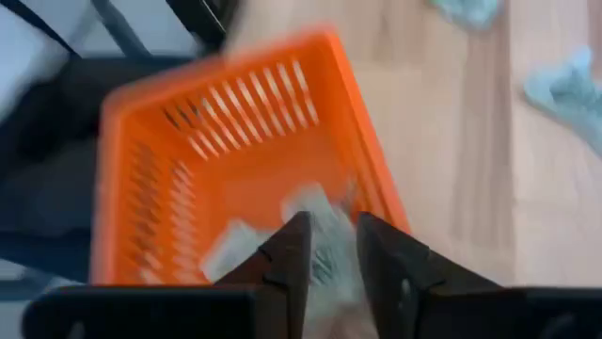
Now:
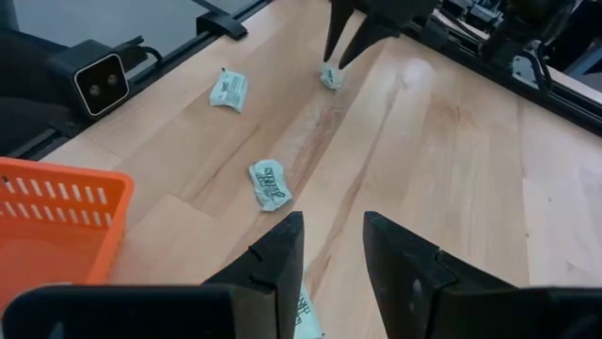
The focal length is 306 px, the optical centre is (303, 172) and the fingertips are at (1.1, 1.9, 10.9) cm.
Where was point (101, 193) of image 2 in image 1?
[298, 71]
